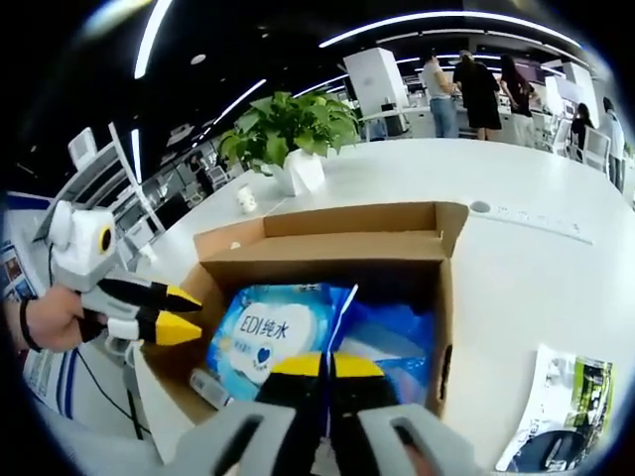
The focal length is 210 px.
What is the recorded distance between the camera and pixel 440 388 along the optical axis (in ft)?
0.250

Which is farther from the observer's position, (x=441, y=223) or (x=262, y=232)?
(x=262, y=232)

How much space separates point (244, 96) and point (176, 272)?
5711mm

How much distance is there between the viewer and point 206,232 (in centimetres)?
26.8

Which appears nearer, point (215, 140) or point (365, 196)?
point (365, 196)

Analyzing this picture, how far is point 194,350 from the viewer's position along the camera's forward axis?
215 millimetres

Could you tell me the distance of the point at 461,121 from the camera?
187.7 cm

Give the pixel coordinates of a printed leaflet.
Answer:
[561,412]

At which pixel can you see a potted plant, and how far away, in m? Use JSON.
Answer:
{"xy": [294, 134], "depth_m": 0.436}

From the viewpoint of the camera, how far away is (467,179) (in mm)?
365

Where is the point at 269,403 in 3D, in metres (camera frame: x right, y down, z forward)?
(-0.021, 0.054, 0.060)

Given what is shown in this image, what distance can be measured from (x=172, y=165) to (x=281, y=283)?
20.514 feet

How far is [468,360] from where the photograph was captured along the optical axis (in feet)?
0.447

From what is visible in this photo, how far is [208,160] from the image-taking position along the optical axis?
181.44 inches

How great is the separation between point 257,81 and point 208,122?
1.753 m

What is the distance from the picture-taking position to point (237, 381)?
5.46 inches

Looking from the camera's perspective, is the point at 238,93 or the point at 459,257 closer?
the point at 459,257

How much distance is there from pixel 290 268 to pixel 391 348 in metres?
0.110

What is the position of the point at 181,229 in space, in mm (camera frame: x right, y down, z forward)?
(-770, -136, 910)
